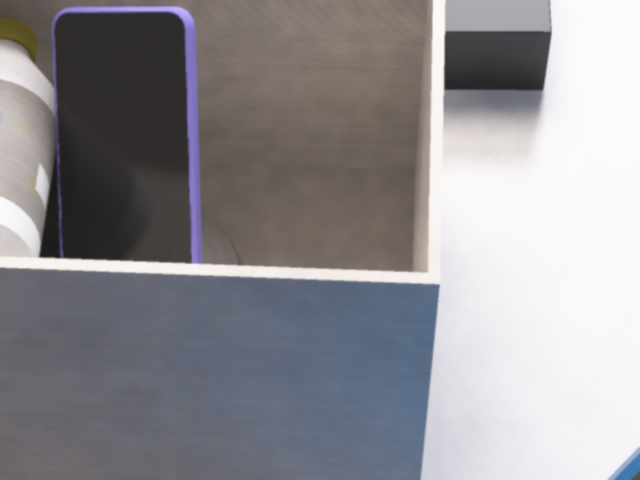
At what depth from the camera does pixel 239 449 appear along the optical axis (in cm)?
120.5

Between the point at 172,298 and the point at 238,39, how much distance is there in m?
0.21

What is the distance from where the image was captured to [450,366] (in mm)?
1302

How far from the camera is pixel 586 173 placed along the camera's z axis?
1362 mm

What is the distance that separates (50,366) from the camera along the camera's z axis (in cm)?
114.4

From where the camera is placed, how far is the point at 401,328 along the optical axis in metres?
1.10

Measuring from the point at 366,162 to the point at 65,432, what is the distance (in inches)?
9.65

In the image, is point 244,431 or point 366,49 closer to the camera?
point 244,431

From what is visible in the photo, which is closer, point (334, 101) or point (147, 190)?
point (147, 190)

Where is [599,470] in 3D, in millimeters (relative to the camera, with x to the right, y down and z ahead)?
(135, 111, 1273)

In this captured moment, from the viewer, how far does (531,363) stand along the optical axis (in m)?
1.30

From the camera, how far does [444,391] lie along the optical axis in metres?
1.29

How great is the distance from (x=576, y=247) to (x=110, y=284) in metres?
0.34

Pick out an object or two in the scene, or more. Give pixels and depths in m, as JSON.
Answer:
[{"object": "phone", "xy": [127, 134], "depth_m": 1.182}]

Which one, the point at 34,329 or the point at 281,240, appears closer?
the point at 34,329

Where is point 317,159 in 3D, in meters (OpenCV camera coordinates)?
(-0.001, -0.041, 1.353)

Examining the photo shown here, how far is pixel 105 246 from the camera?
3.916 ft

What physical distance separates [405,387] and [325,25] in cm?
20.0
